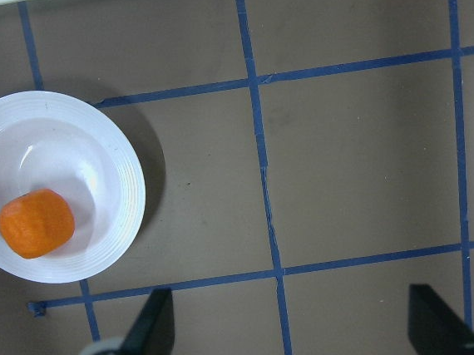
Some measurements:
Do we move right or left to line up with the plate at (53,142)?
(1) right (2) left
2
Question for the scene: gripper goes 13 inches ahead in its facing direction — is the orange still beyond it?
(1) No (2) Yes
1
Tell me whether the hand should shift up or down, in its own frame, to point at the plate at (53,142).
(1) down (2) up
2
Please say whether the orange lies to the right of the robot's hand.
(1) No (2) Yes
1
